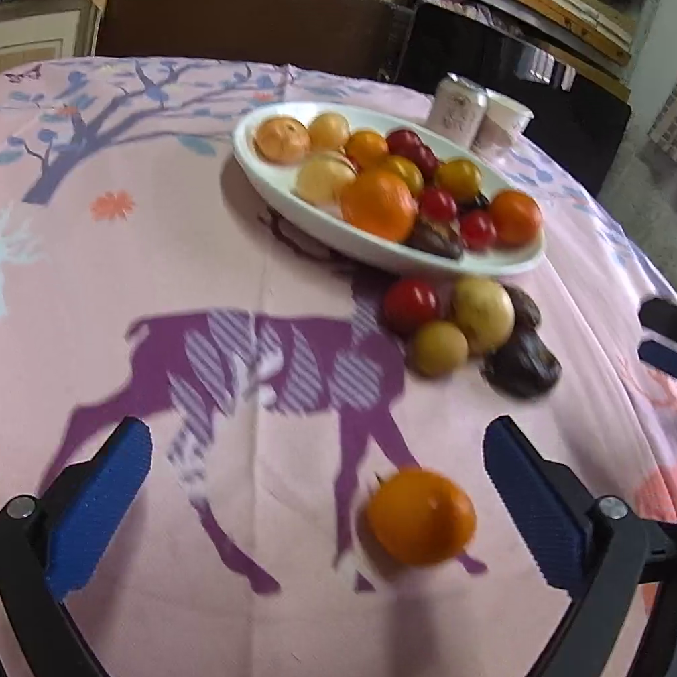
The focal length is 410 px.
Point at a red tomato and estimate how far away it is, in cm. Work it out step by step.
Location: (410, 303)
Edges: (383, 320), (434, 290)
Size in pixels = sqrt((434 - 383)^2 + (320 - 290)^2) = 59 px
Real size: about 3.1 cm
Distance from the camera = focal length * real size / size in pixels = 410 * 3.1 / 59 = 21.5 cm
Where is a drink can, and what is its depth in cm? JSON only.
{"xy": [458, 109], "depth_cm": 43.4}
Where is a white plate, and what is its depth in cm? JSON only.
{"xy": [296, 208], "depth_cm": 22.4}
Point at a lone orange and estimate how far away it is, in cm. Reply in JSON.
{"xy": [421, 515], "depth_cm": 12.5}
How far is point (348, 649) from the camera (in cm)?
10.6
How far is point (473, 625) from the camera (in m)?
0.117
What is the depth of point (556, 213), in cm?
41.2
